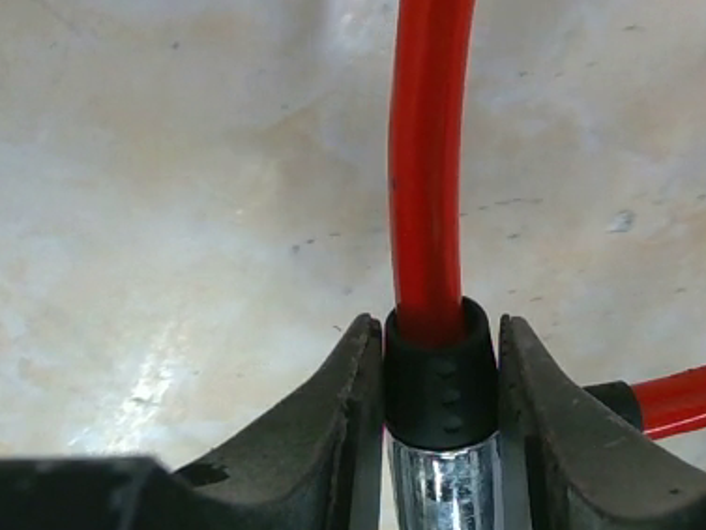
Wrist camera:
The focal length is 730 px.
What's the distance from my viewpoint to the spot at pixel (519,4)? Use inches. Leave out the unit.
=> 6.2
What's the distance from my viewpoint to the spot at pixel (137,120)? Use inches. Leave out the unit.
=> 6.0
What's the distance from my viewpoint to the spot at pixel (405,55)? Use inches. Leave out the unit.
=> 4.3
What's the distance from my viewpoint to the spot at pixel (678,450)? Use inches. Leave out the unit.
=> 12.1
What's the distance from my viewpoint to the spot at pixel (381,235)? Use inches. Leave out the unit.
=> 7.4
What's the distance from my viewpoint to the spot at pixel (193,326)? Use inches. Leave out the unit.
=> 7.4
